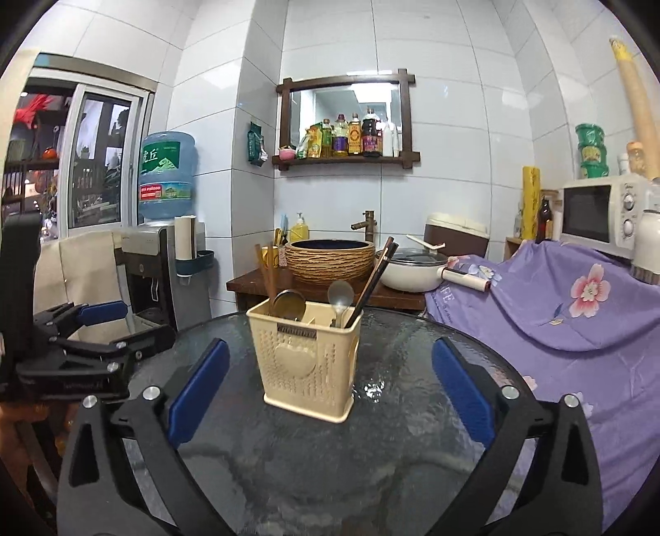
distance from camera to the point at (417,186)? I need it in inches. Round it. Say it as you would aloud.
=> forty-seven inches
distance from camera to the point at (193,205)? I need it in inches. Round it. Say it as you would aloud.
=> forty-two inches
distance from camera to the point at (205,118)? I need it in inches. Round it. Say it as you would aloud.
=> thirty-eight inches
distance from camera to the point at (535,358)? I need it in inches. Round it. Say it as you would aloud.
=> nineteen inches
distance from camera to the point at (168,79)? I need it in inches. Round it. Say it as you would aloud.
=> thirty-six inches
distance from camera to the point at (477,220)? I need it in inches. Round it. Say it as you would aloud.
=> forty-five inches
